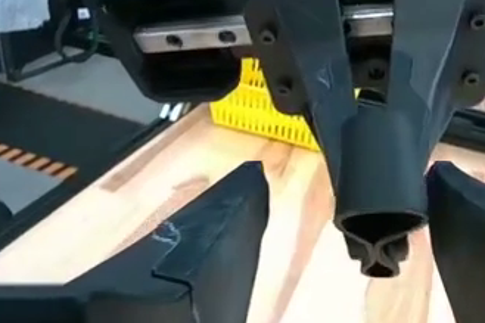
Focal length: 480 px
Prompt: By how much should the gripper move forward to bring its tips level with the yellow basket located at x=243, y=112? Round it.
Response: Around 36 centimeters to go.

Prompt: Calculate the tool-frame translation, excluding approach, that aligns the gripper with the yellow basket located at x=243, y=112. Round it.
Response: In the gripper's frame, pointing the fingers straight at the yellow basket located at x=243, y=112 calls for a shift of 8 centimeters left and 12 centimeters down.

